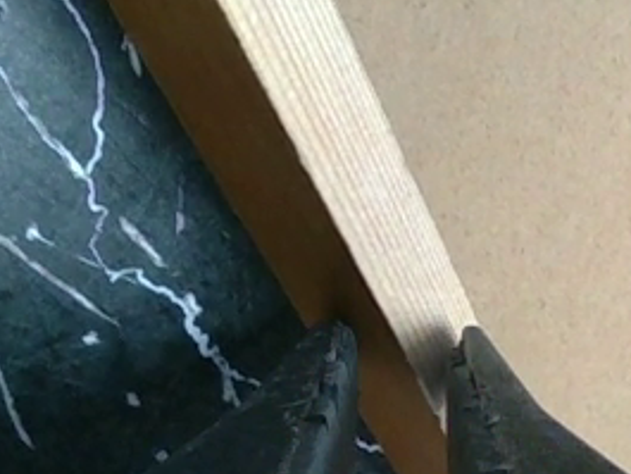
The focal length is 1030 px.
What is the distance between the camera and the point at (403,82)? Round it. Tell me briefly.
6 inches or so.
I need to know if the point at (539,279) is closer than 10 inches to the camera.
Yes.
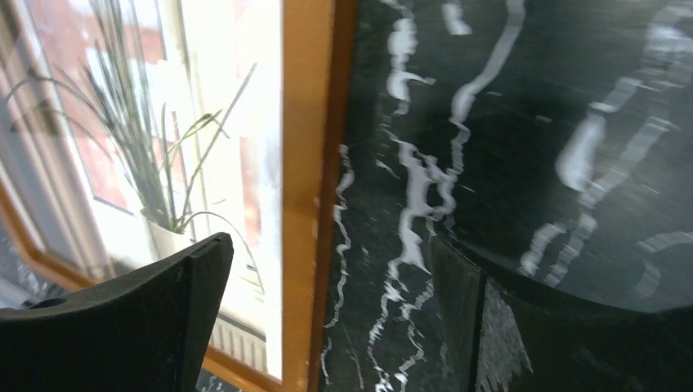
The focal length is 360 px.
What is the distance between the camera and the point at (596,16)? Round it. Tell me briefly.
4 inches or so.
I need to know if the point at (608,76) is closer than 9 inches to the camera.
Yes.
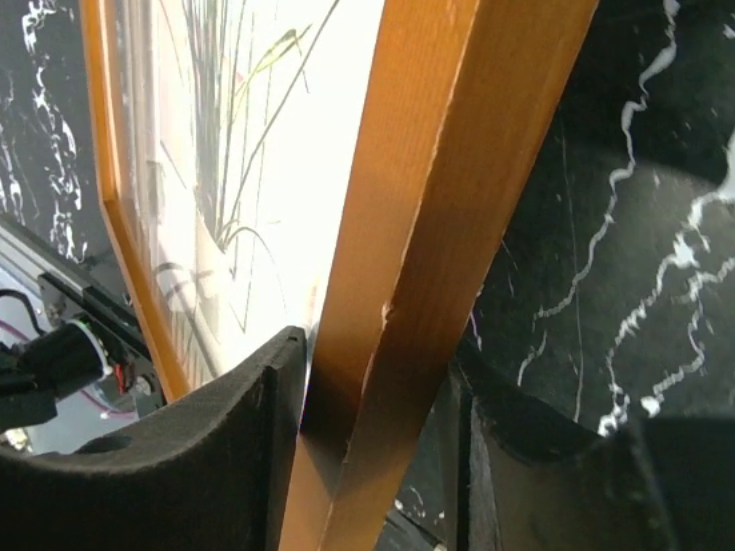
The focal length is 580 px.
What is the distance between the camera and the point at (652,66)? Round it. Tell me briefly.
7 inches or so.
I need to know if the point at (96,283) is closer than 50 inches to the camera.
Yes.
